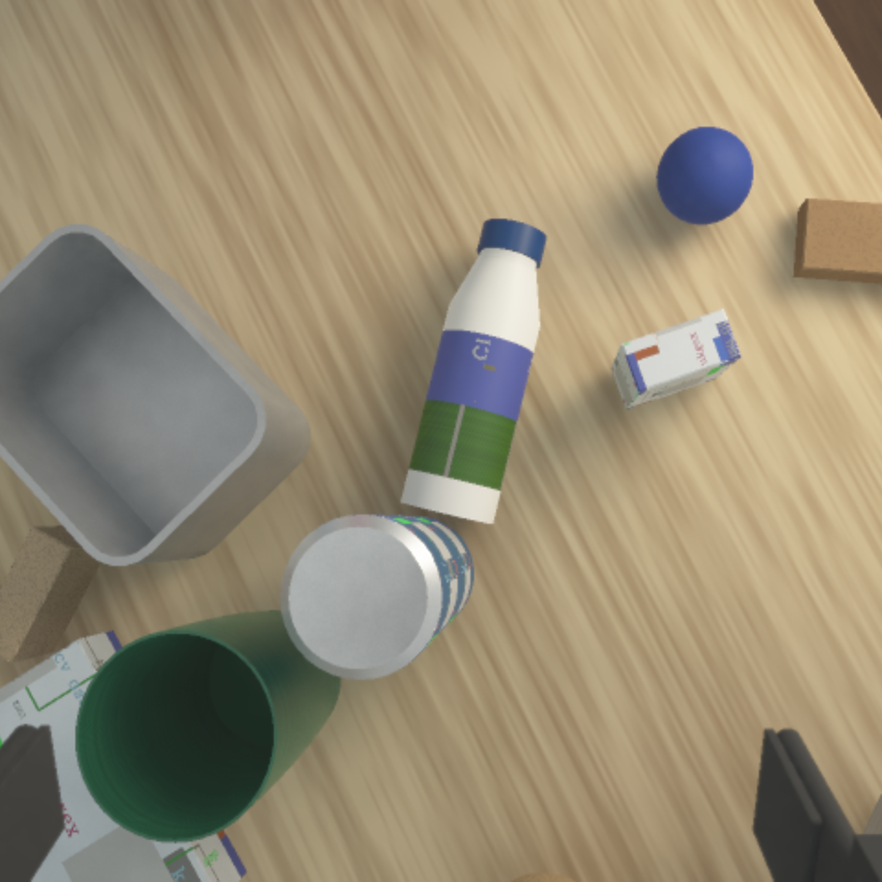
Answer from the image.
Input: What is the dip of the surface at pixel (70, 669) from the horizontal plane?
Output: Roughly 0 deg.
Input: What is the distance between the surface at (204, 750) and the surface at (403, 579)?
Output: Roughly 165 millimeters.
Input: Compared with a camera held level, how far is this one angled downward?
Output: Roughly 81 deg.
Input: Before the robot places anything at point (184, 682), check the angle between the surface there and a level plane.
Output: Roughly 86 deg.
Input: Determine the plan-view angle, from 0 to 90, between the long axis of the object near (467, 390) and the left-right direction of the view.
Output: Roughly 76 deg.
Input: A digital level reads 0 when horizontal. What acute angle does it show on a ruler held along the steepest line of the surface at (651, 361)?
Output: Roughly 0 deg.
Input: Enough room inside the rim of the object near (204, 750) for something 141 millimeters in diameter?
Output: No.
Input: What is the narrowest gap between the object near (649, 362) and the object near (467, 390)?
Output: Roughly 36 millimeters.
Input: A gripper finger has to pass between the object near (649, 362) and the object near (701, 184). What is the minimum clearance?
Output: Roughly 49 millimeters.
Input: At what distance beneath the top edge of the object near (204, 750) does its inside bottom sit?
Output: Roughly 109 millimeters.
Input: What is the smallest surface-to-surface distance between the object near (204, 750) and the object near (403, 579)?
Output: Roughly 21 millimeters.
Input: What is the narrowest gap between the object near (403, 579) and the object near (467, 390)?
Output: Roughly 4 millimeters.
